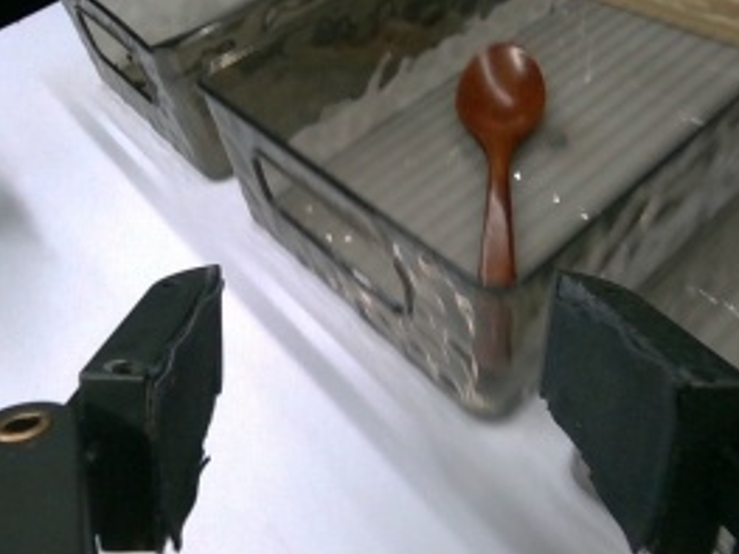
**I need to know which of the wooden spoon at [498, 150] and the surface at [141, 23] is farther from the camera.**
the surface at [141, 23]

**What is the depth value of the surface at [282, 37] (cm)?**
27 centimetres

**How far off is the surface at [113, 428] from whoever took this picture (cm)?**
6 centimetres

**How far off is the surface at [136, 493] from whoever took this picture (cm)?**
7 centimetres

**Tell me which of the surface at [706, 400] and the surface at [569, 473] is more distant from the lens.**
the surface at [569, 473]

